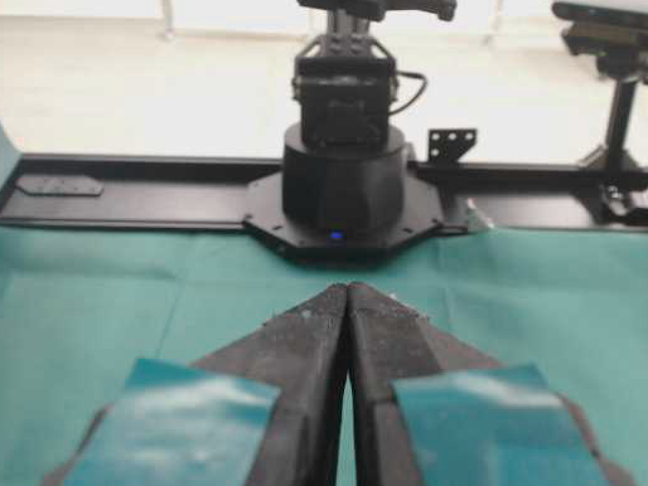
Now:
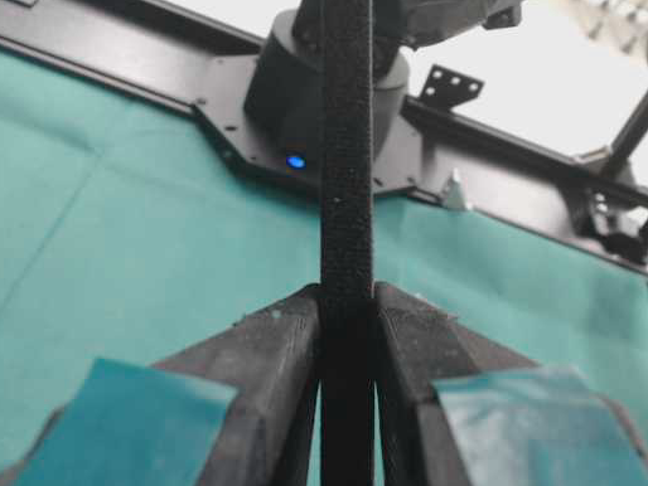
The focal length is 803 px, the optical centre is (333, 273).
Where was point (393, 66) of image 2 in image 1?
[390, 134]
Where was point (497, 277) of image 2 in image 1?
[532, 273]
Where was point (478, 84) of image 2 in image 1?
[472, 133]
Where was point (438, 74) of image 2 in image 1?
[436, 137]
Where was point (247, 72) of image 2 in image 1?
[279, 185]
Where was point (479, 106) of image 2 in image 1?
[483, 151]
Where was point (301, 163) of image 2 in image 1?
[341, 234]
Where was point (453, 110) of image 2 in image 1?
[459, 161]
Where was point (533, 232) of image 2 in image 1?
[556, 229]
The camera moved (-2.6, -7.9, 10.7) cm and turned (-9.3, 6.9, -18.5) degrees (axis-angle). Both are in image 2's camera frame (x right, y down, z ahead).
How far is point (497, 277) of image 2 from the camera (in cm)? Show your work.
Same point in image 1: (532, 273)
Lens distortion: small
With the camera's turn undone = (532, 273) rotated by (9.3, -6.9, 18.5) degrees = (445, 192)
Parallax in y = 192 − 277 = -85 px
Pixels from centre = 192 − 273 = -81 px
Depth = (focal length × move down − pixels from centre × move ahead) ÷ parallax = (803 × (-7.9) − (-81) × 10.7) ÷ (-85) = (-6343.7 − (-866.7)) ÷ (-85) = -5477 ÷ (-85) = 64.4 cm
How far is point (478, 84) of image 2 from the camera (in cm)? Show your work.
Same point in image 1: (472, 133)
Lens distortion: small
With the camera's turn undone = (472, 133) rotated by (9.3, -6.9, 18.5) degrees = (438, 37)
Parallax in y = 37 − 84 = -47 px
Pixels from centre = 37 − 273 = -236 px
Depth = (focal length × move down − pixels from centre × move ahead) ÷ parallax = (803 × (-7.9) − (-236) × 10.7) ÷ (-47) = (-6343.7 − (-2525.2)) ÷ (-47) = -3818.5 ÷ (-47) = 81.2 cm
